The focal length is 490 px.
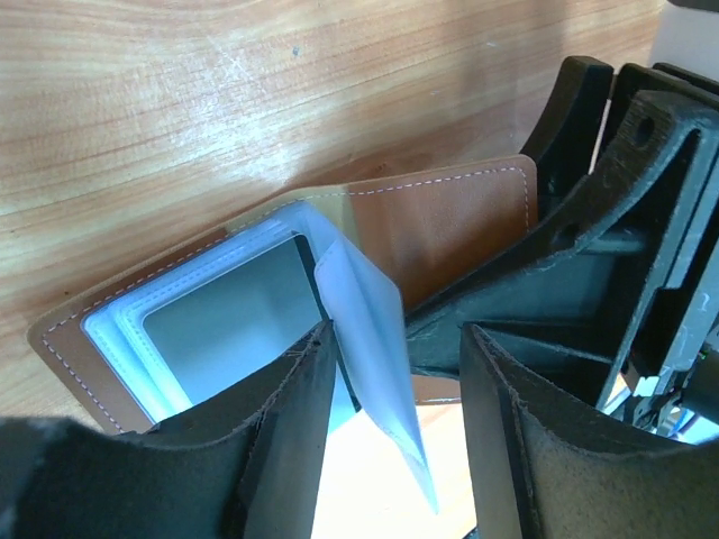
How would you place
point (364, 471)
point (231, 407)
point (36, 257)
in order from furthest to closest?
1. point (364, 471)
2. point (36, 257)
3. point (231, 407)

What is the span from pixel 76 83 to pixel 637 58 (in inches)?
9.99

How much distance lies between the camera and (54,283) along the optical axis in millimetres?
135

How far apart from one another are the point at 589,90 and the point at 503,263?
0.07m

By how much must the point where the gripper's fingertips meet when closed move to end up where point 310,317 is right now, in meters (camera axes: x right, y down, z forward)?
(-0.027, -0.003, 0.012)

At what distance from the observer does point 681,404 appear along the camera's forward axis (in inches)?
17.54

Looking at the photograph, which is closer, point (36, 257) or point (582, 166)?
point (36, 257)

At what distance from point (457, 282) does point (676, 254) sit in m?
0.06

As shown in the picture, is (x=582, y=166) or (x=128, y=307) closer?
(x=128, y=307)

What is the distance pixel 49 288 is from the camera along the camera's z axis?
0.13m

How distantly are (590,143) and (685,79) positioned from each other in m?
0.03

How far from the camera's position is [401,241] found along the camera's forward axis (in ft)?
0.48

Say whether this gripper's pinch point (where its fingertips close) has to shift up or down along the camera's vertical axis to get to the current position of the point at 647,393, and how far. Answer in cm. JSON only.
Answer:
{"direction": "down", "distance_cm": 2.3}

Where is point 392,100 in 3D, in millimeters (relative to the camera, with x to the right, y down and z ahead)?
(12, -60, 171)

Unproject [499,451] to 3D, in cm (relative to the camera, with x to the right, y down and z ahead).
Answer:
(2.5, 3.3, 8.6)

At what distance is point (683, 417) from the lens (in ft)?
1.58

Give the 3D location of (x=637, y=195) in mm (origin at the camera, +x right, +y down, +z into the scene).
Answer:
(69, -18, 115)

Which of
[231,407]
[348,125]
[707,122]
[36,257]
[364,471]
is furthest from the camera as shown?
[364,471]

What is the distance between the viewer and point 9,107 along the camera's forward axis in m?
0.12

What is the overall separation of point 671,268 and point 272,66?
0.13m

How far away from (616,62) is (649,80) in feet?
0.39

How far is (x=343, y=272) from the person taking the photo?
0.439 feet

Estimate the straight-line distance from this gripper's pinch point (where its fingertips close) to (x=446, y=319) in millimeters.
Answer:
17

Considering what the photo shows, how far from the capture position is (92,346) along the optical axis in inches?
5.38

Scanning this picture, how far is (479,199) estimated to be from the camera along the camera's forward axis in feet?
0.48

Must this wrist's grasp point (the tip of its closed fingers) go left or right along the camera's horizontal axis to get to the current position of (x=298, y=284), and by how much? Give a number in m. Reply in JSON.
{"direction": "left", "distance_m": 0.030}
